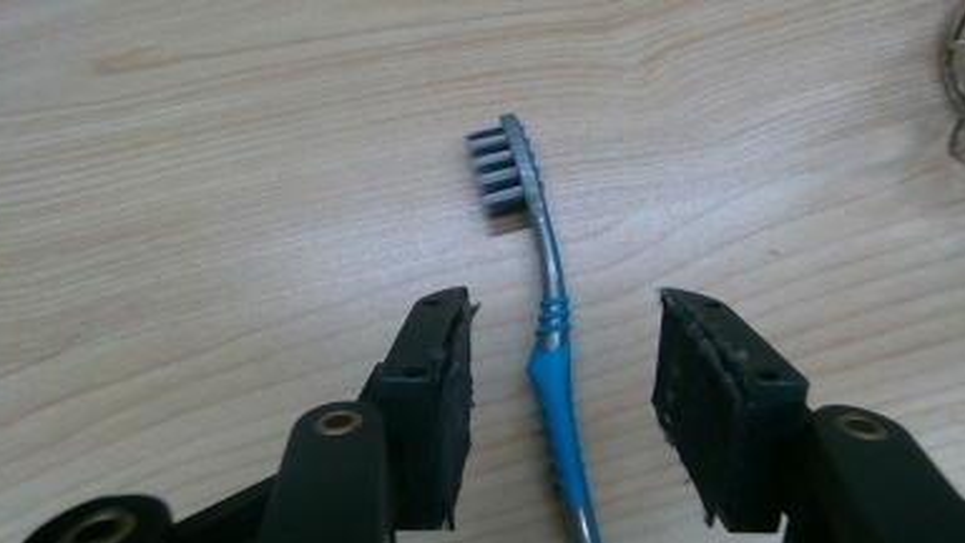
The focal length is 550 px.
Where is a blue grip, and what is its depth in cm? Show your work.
Position in the image: (551, 360)
Edges: (548, 350), (568, 507)
Size in pixels = sqrt((568 - 548)^2 + (507 - 350)^2) = 158 px
True size: about 3.7 cm
Depth = focal length * true size / size in pixels = 550 * 3.7 / 158 = 12.9 cm
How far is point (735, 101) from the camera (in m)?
0.162
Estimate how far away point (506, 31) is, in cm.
17.2
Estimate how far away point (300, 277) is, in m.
0.153
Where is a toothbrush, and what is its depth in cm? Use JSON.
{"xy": [498, 144], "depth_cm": 15.5}
